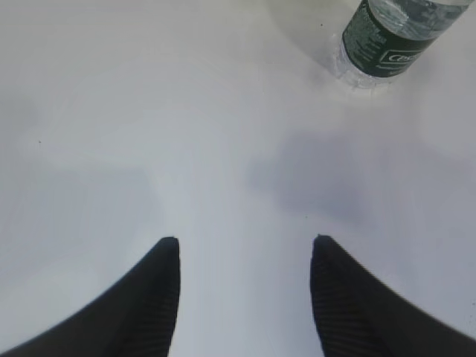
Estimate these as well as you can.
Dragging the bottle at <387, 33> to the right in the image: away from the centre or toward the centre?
Away from the centre
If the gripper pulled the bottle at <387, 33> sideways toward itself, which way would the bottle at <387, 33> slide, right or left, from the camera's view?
Left
